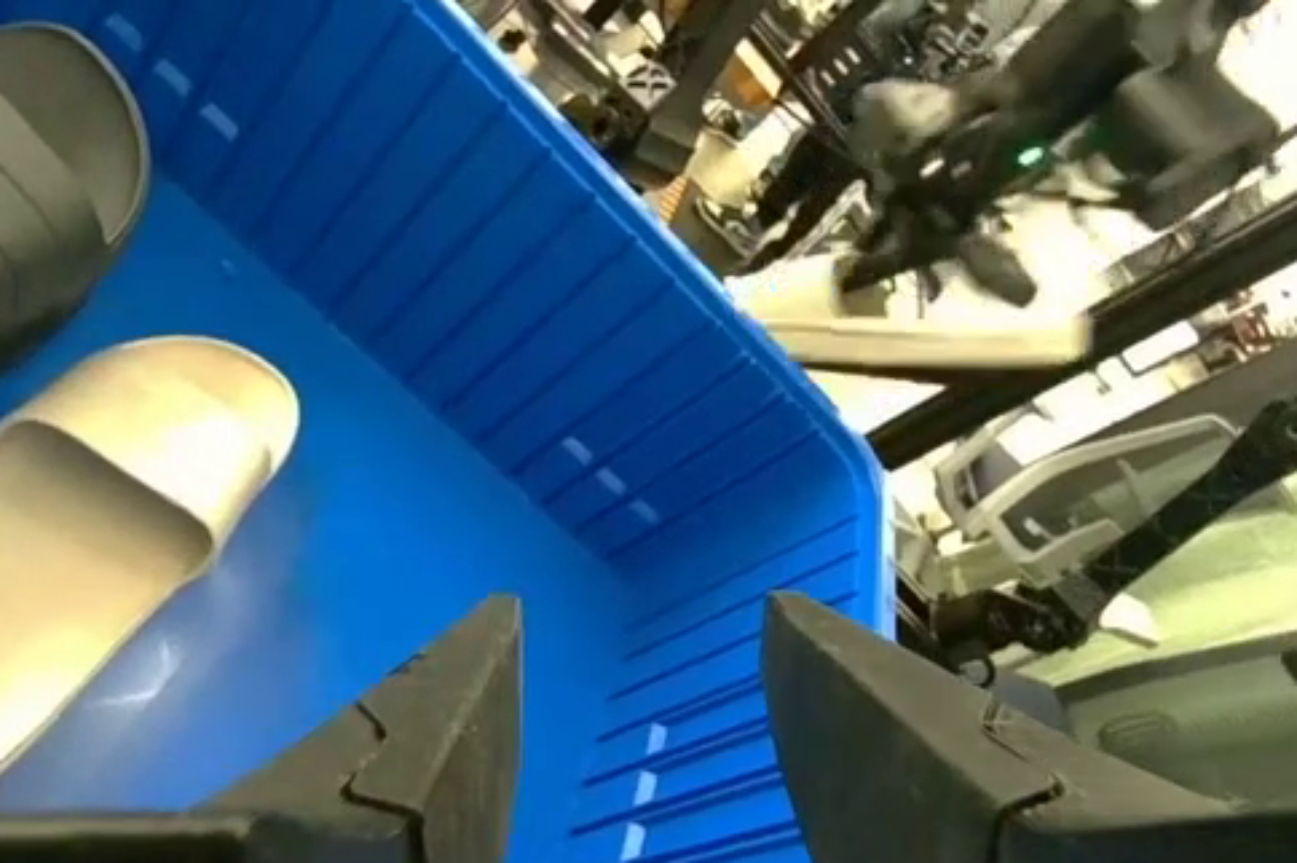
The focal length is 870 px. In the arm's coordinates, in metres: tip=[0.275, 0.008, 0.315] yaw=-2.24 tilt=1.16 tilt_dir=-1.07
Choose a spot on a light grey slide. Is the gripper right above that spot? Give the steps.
Light grey slide: pixel (87, 515)
Going straight down, the gripper lands: below the picture
Offset right in the picture ≈ -0.036 m
Offset up in the picture ≈ 0.157 m
Picture right, in the arm's axes = (cos(yaw), sin(yaw)) = (cos(-2.24), sin(-2.24)) = (-0.620, -0.784)
Picture up, in the arm's axes = (-sin(yaw), cos(yaw)) = (0.784, -0.620)
Move = offset right · picture right + offset up · picture up = -0.036 · (-0.620, -0.784) + 0.157 · (0.784, -0.620) = (0.145, -0.069) m
New position = tip + move = (0.275, 0.008) + (0.145, -0.069) = (0.420, -0.061) m
Distance to move = √(0.145² + (-0.069)²) = 0.161 m
Lined up (within 0.02 m)? 0.161 ≥ 0.02, so no
